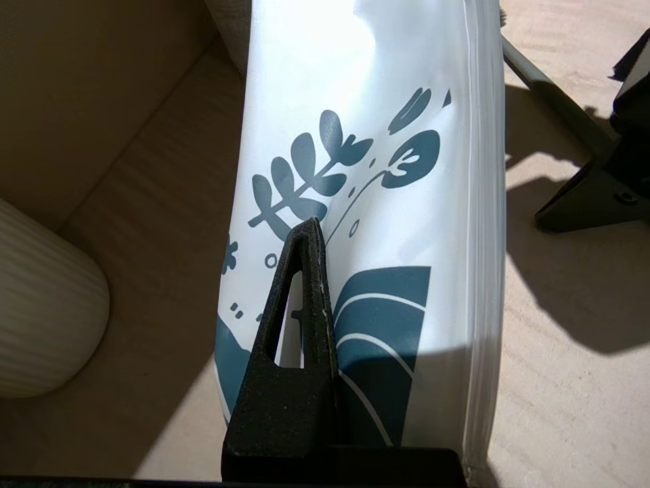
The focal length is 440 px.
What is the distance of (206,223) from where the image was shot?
261 millimetres

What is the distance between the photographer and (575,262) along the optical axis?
213mm

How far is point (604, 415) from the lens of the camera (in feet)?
0.61

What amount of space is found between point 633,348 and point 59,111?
1.032 feet

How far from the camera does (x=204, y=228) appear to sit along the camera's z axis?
260 millimetres

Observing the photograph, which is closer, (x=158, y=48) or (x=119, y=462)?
(x=119, y=462)

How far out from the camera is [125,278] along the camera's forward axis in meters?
0.26

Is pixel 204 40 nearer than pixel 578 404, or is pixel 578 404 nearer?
pixel 578 404

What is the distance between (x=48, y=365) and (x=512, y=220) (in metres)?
0.24

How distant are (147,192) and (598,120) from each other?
0.869ft

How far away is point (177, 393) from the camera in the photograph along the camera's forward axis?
0.716 ft

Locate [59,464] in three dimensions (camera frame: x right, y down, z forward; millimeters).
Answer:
(-137, 113, 212)

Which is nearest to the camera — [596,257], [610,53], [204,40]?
[596,257]

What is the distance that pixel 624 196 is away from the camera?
17.5cm

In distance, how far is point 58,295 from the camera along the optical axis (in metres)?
0.20

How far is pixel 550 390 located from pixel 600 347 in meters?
0.03

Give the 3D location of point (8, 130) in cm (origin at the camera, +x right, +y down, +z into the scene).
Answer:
(-17.4, -6.3, 22.6)

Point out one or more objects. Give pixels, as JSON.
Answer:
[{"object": "bag", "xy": [390, 169]}]
